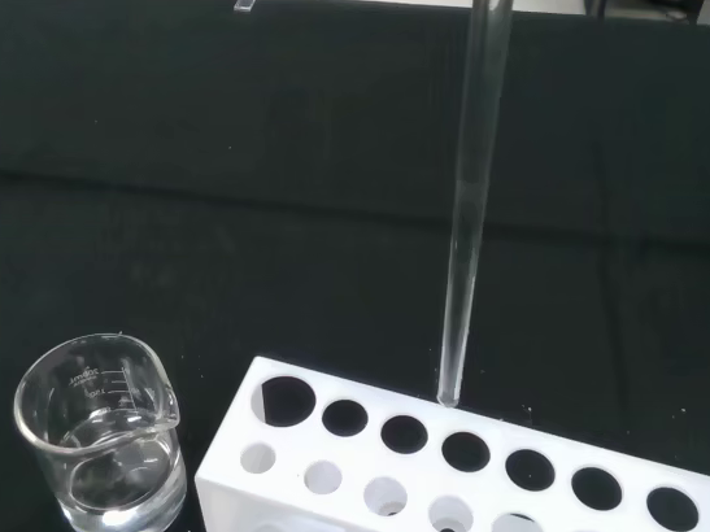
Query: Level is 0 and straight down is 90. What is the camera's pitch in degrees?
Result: Approx. 46°
